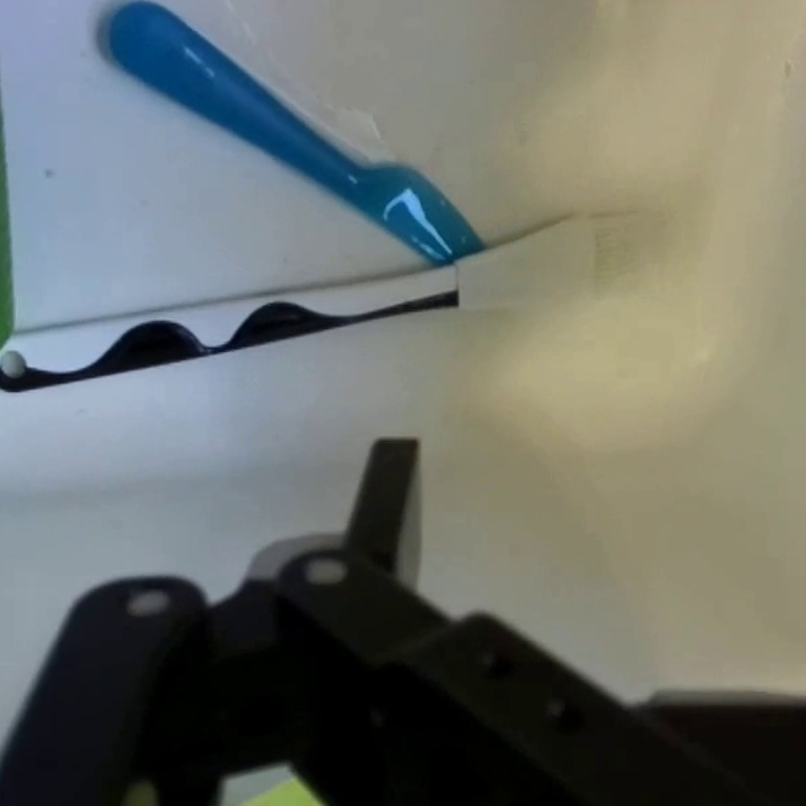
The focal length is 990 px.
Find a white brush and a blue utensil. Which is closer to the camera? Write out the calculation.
White brush: pixel (574, 259), depth ≈ 40.4 cm
Blue utensil: pixel (161, 51), depth ≈ 30.5 cm
Comparison: 30.5 < 40.4
Answer: blue utensil
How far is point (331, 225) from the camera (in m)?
0.356
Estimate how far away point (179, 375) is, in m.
0.350
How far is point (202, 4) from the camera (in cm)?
30.7
